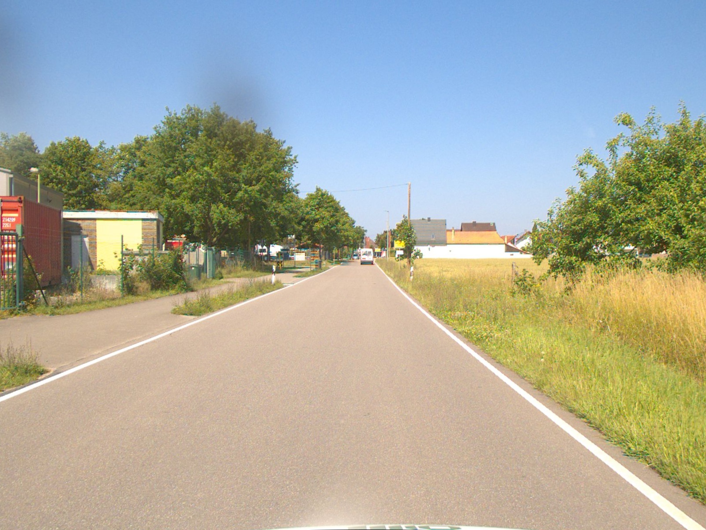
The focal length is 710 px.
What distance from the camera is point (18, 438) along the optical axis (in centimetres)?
598

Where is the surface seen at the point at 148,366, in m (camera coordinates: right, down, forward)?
(-2.86, 1.36, 10.02)

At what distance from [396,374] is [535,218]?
1158 centimetres

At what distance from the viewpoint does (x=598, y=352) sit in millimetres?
9636

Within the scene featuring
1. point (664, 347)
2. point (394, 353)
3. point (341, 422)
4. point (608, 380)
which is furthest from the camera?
point (394, 353)

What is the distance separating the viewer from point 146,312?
1965 centimetres

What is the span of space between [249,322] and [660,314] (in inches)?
361

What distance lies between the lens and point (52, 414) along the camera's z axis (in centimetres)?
706

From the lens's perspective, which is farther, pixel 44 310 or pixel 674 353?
pixel 44 310

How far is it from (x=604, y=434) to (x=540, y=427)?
21.9 inches

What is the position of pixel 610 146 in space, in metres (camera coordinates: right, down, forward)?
(7.15, -3.15, 19.69)

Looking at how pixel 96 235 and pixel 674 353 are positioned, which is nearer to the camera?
pixel 674 353

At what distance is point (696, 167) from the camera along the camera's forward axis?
55.4 feet

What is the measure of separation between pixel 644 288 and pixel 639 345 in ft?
2.86

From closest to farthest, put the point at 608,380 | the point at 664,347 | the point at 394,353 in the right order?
the point at 608,380
the point at 664,347
the point at 394,353

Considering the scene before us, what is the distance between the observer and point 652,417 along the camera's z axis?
20.7ft

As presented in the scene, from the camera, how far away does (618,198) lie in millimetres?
18014

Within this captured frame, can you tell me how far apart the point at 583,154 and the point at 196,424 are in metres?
16.5

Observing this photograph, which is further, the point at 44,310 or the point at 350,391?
the point at 44,310

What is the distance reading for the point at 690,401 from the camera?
616cm

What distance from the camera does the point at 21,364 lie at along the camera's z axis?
911 cm

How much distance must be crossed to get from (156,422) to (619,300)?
9.04 meters

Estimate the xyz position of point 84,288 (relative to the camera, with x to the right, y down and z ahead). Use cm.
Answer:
(-908, 75, 2432)
